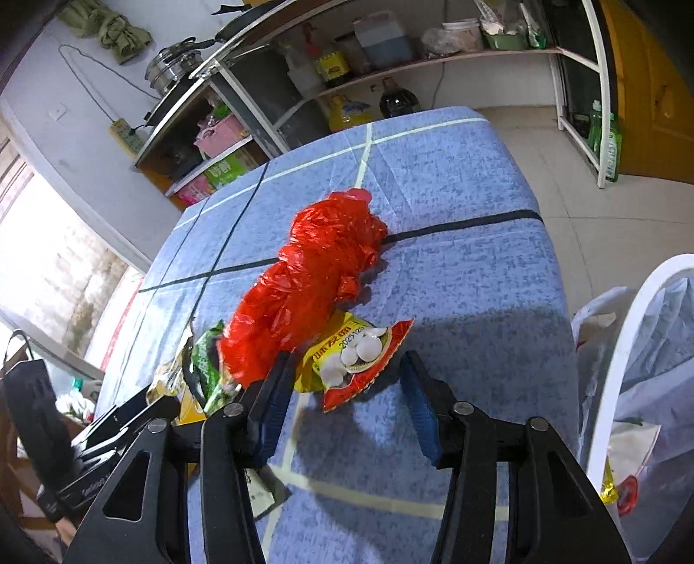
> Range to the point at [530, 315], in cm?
Around 10.5 cm.
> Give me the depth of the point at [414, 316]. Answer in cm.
13.6 cm, roughly.
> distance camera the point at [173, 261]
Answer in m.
About 0.362 m.
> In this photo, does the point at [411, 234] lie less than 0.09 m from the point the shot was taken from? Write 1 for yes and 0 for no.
0
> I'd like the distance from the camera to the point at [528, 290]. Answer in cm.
The depth is 11.1 cm.
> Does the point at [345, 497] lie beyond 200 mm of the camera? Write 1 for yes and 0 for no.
0
